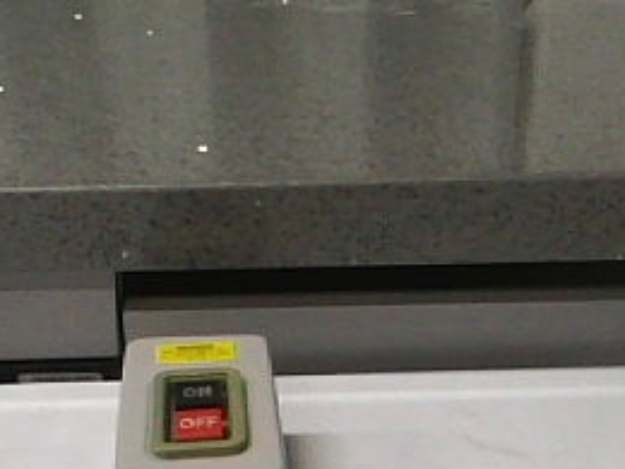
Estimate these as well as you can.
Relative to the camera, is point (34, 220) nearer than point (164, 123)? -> yes
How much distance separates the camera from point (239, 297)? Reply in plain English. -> Maybe 20.9 inches.
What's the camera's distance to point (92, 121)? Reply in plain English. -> 22.9 inches or so.
